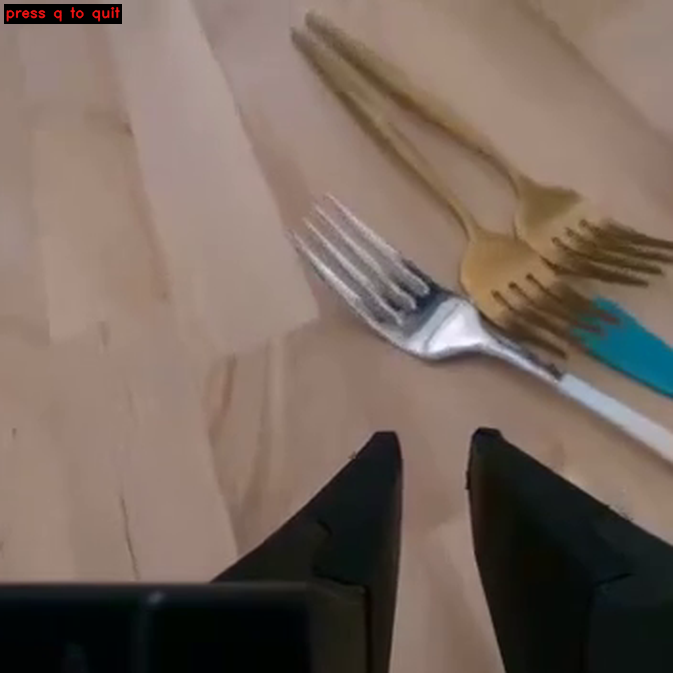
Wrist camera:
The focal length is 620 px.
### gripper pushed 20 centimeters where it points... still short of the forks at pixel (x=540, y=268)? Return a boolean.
false

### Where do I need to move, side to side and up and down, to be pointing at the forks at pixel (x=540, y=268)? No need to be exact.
4 centimeters right and 1 centimeter up in the gripper's frame.

